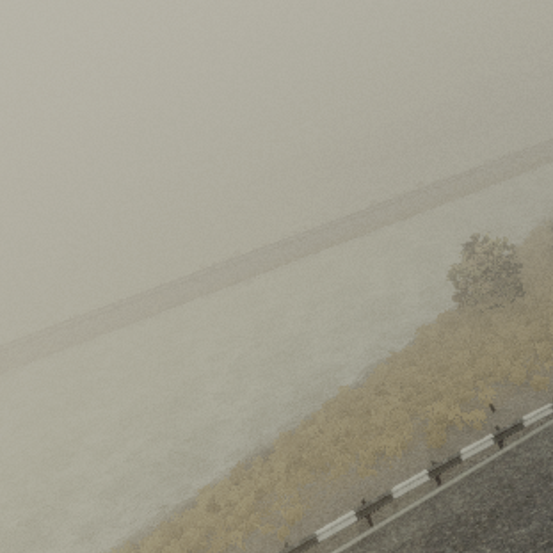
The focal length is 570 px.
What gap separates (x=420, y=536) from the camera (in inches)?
517

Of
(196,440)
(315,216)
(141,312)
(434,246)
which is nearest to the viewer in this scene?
(196,440)

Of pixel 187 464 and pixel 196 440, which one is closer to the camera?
pixel 187 464

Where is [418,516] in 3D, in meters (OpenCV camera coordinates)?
(3.55, 5.82, 13.76)

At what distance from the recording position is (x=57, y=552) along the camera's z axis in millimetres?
19674

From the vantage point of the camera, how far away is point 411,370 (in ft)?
65.6

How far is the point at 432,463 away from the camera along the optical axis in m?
14.4

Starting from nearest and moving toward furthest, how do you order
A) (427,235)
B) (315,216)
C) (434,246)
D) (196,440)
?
(196,440) < (434,246) < (427,235) < (315,216)

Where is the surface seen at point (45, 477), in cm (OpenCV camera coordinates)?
(-875, 787, 2518)

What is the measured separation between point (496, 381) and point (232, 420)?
1061 centimetres

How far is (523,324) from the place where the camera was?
20798mm

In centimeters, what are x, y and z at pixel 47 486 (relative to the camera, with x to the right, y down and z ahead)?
(-840, 796, 2438)

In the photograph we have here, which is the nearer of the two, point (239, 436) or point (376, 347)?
point (239, 436)

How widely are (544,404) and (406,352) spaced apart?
6347 mm

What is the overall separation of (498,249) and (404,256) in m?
12.8

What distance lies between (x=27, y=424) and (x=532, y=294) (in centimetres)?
2551

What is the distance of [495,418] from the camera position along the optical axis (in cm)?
1624

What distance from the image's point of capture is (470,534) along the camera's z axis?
12518mm

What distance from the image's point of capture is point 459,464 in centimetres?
1507
